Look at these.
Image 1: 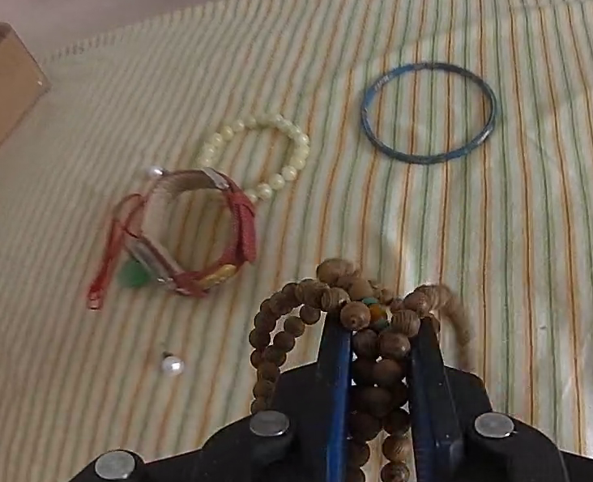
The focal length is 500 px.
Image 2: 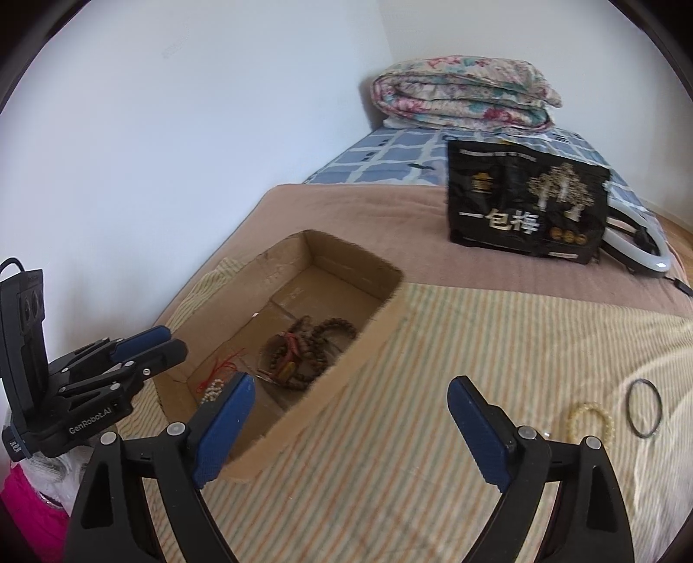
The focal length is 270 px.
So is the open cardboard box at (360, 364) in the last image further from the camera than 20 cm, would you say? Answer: Yes
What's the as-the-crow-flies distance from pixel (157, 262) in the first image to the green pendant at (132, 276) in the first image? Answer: The distance of pixel (157, 262) in the first image from the green pendant at (132, 276) in the first image is about 3 cm.
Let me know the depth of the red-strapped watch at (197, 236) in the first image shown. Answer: The estimated depth of the red-strapped watch at (197, 236) in the first image shown from the camera is 25 cm.
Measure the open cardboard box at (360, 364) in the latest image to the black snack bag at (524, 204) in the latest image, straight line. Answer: A string stretched from the open cardboard box at (360, 364) in the latest image to the black snack bag at (524, 204) in the latest image would measure 29 cm.
